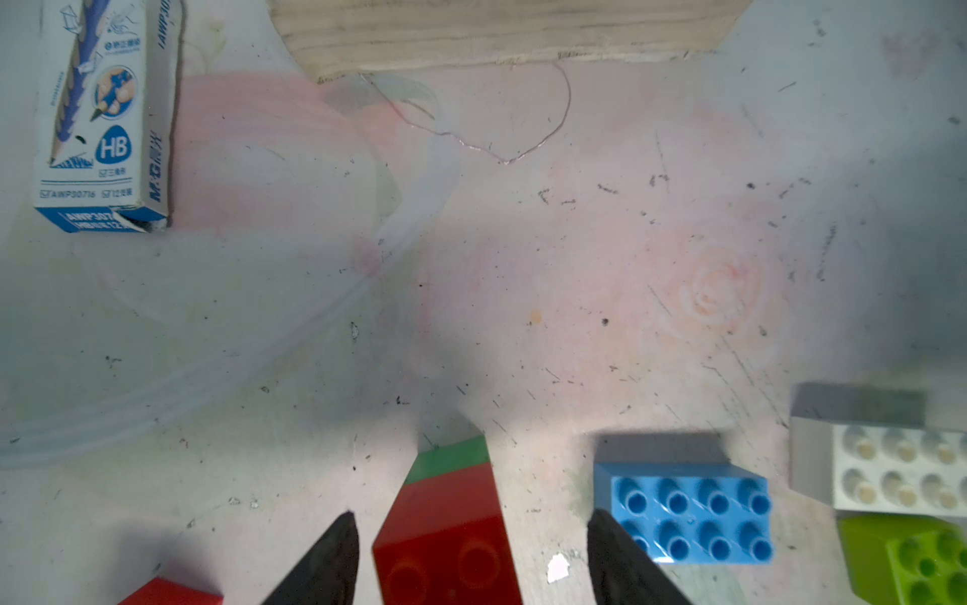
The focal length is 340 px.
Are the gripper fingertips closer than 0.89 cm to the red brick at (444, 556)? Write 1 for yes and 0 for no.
0

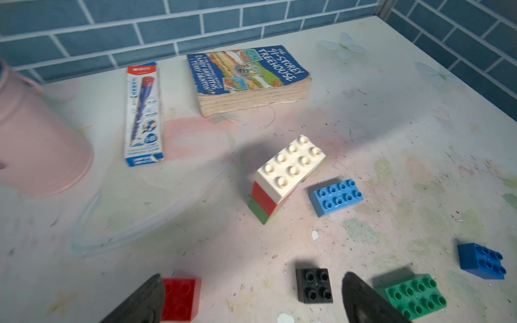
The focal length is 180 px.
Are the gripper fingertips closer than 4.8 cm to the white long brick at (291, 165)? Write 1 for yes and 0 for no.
0

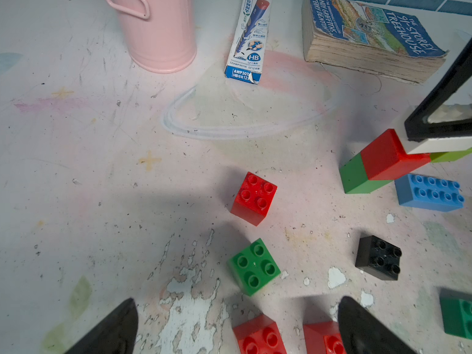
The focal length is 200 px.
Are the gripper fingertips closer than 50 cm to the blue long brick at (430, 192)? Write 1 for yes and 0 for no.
1

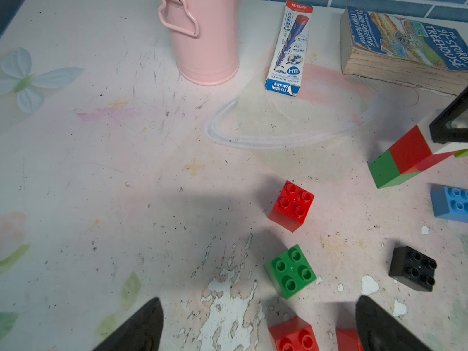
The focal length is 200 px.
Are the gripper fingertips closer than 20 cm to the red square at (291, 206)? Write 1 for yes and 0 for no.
1

